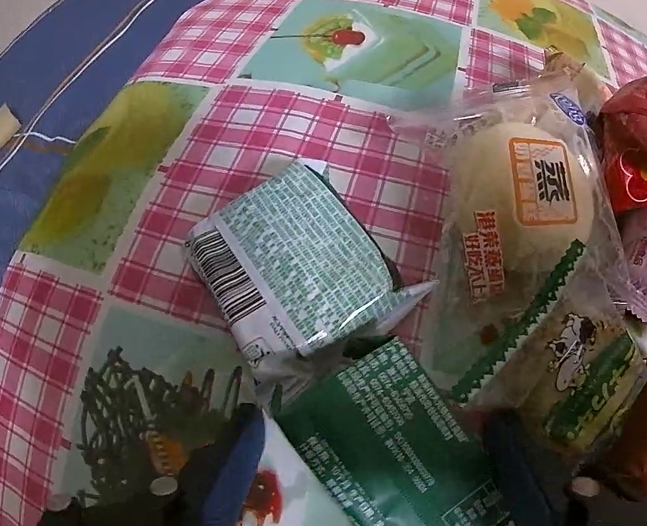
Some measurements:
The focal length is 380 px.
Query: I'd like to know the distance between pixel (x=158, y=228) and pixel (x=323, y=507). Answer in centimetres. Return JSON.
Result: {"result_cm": 12.5}
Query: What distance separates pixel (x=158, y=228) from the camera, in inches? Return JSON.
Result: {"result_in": 6.0}
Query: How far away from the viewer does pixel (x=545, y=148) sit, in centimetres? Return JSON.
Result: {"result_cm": 11.0}
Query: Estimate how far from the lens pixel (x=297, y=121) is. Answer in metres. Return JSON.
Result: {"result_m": 0.175}
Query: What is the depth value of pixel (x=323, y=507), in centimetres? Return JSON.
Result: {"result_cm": 10.8}
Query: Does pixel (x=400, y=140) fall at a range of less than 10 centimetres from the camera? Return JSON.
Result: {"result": false}
